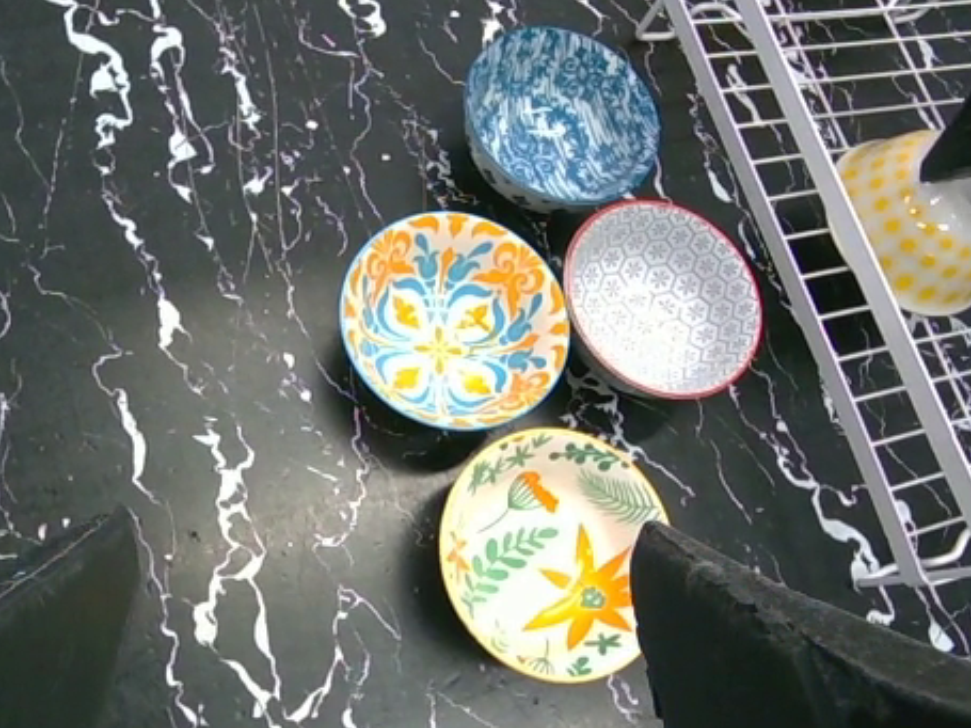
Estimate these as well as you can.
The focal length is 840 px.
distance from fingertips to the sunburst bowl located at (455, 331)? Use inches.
13.3 in from the fingertips.
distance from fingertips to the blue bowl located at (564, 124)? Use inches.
17.5 in from the fingertips.
